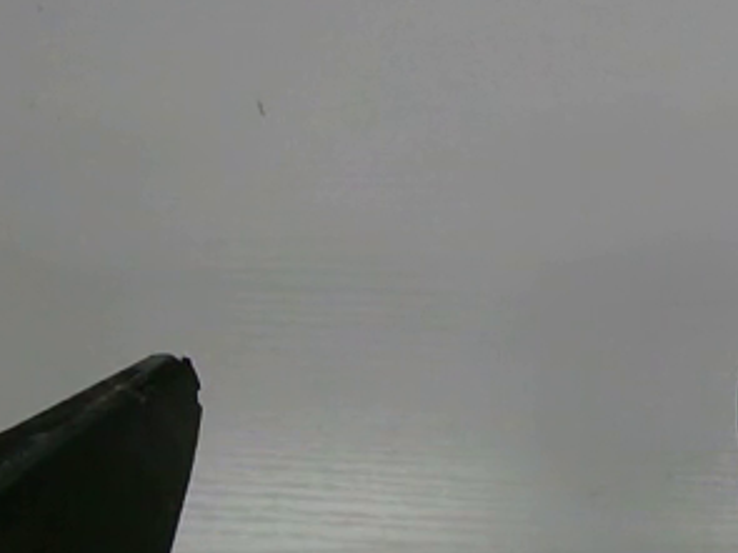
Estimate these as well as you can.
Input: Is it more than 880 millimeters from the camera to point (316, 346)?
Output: no
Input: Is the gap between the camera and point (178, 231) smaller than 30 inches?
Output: yes
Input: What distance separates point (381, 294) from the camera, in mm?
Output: about 376 millimeters
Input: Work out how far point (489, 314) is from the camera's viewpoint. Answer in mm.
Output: about 369 millimeters
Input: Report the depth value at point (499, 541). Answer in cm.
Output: about 34 centimeters
